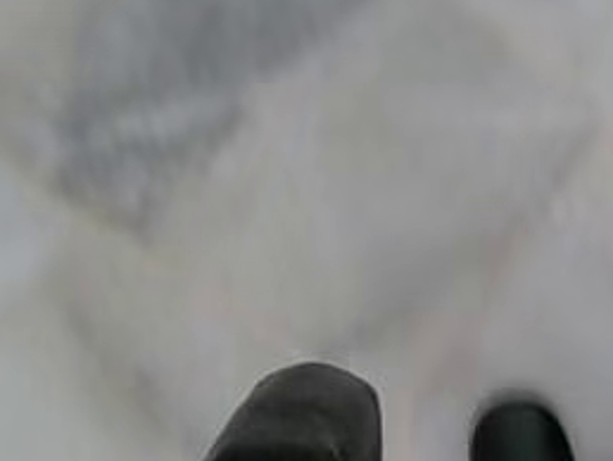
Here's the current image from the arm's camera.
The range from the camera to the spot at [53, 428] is 658 mm.
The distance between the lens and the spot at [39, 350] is 666 mm.
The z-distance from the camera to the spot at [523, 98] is 646 mm.
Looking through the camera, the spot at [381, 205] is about 648 mm away.
